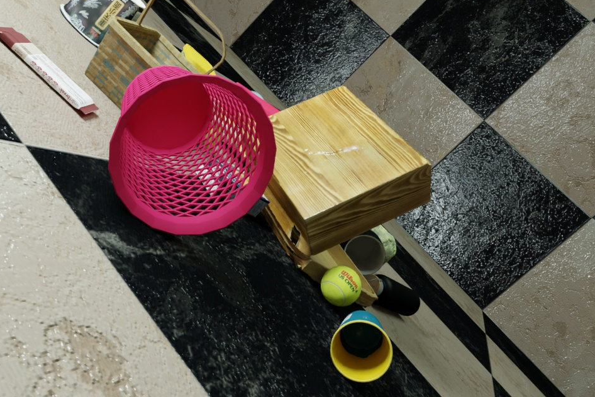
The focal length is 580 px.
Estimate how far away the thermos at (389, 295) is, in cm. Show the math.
Opposite edges: (365, 277), (420, 303)
True size parallel to the image plane ~ 12.7 cm
Apparent size = sqrt((420 - 365)**2 + (303 - 277)**2) = 61 px
Depth = focal length * true size / apparent size = 580 * 12.7 / 61 = 120.8 cm
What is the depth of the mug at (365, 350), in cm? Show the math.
Opposite edges: (361, 310), (361, 382)
True size parallel to the image plane ~ 9.9 cm
Apparent size = 382 - 310 = 72 px
Depth = focal length * true size / apparent size = 580 * 9.9 / 72 = 79.8 cm
